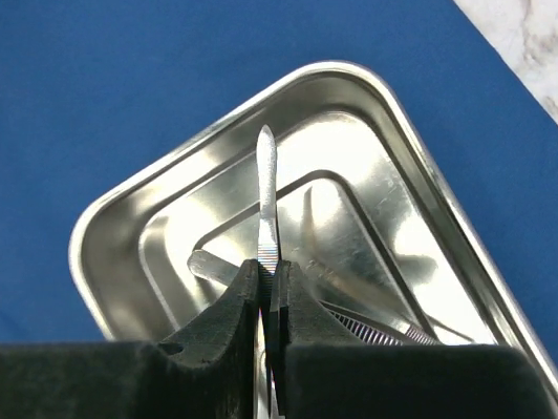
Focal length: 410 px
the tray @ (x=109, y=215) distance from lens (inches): 7.6
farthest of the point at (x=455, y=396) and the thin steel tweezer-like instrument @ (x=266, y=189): thin steel tweezer-like instrument @ (x=266, y=189)
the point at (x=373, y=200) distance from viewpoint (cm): 20.1
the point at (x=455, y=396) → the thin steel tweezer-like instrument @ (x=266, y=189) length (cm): 12.3
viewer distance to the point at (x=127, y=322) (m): 0.197
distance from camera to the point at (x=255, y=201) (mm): 212
